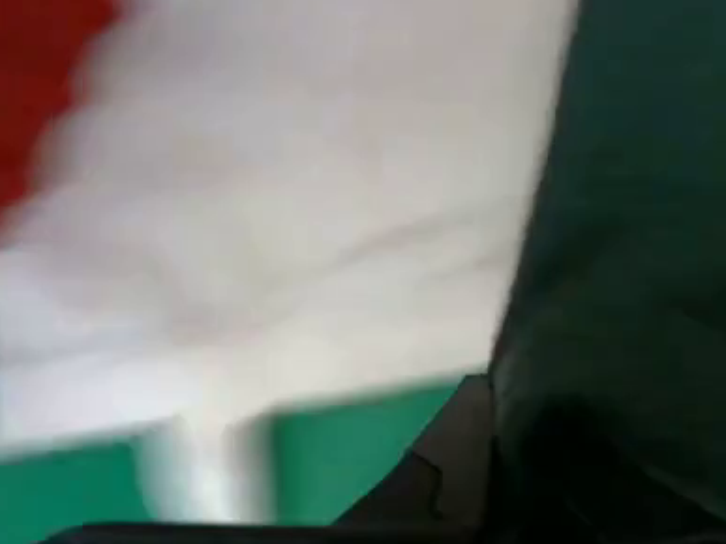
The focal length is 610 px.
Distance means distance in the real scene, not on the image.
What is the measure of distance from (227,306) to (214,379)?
0.073 feet

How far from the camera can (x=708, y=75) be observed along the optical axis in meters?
0.15

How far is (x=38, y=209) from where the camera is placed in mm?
218

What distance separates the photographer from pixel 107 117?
0.21 m

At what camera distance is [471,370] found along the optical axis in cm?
16.1

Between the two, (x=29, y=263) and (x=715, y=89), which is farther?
(x=29, y=263)

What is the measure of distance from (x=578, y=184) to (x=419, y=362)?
2.53 inches

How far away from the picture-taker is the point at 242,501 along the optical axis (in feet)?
0.59

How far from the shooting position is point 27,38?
0.19 m

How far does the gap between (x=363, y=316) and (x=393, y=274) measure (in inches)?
0.57

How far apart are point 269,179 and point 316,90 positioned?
0.03 m

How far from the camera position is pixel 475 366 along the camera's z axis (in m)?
0.16

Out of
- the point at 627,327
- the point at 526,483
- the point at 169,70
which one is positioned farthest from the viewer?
the point at 169,70

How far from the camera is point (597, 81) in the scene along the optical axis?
0.16 metres

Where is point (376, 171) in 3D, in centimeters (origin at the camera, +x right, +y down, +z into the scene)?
(0.4, -2.8, 17.5)

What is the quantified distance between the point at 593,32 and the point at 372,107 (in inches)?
2.49

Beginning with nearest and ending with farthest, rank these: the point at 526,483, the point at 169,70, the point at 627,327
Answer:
the point at 526,483 < the point at 627,327 < the point at 169,70

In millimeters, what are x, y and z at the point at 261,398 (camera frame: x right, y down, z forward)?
(-29, 37, 180)

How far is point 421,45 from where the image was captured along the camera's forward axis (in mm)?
173

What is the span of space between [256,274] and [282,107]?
0.05m

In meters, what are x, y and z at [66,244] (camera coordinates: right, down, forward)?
(-0.098, -0.009, 0.212)

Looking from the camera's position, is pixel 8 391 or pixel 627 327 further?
pixel 8 391
